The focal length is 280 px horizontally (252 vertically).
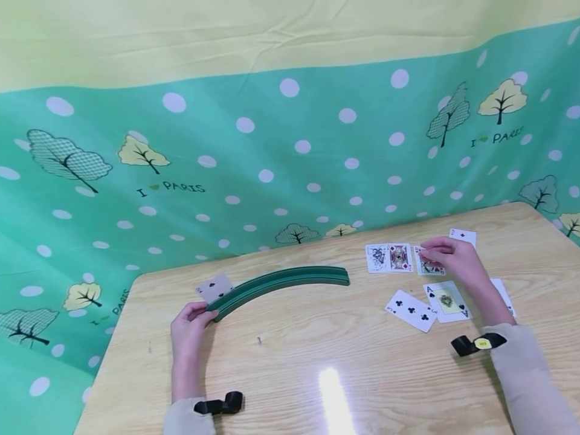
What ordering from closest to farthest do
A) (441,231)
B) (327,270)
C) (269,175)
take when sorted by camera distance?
(269,175)
(327,270)
(441,231)

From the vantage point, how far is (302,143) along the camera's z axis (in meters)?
0.466

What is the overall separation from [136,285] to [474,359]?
72.7cm

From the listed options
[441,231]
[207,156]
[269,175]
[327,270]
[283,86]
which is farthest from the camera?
[441,231]

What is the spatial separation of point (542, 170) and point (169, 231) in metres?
0.837

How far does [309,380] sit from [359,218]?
0.363m

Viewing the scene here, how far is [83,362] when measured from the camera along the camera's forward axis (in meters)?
0.673

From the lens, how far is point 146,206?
0.547 m

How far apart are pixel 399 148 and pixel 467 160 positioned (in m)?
0.176

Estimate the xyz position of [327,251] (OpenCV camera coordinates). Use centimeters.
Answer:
(9.1, 8.9, 67.0)

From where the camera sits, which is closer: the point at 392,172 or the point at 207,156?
the point at 207,156

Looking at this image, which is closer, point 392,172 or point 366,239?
point 392,172

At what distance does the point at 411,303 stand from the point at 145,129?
0.556 m

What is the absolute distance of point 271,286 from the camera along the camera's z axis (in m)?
0.584

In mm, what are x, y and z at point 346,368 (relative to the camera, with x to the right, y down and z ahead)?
(96, 281, 465)

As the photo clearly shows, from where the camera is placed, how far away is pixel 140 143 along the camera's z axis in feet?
1.495

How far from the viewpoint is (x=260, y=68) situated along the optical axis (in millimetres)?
378

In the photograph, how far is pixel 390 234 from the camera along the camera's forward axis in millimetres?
668

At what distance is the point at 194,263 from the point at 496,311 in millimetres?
636

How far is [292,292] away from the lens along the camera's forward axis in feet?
1.939

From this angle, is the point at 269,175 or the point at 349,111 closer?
the point at 349,111

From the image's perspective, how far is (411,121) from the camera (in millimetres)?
429

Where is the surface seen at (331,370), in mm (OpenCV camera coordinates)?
(70, 285, 467)
